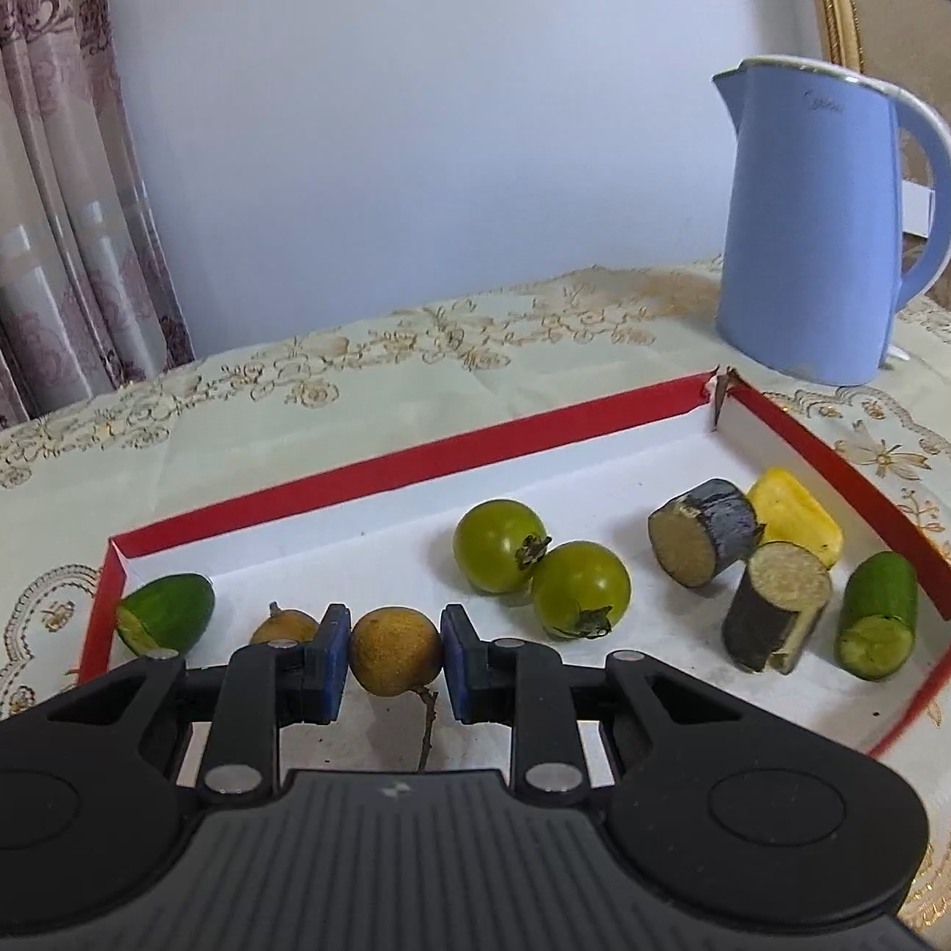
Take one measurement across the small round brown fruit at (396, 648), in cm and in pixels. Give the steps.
Actual size ≈ 2.3 cm
Edges: (396, 606), (396, 695)
Size in pixels = 695 − 606 = 89 px
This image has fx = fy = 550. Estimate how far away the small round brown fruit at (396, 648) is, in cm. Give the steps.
Distance = focal length × actual size / size in pixels = 550 × 2.3 / 89 = 14.2 cm
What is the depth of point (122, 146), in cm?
82.4
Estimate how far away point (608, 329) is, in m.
0.390
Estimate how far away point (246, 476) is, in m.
0.299
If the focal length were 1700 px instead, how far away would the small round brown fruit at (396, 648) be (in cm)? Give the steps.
Distance = focal length × actual size / size in pixels = 1700 × 2.3 / 89 = 43.9 cm
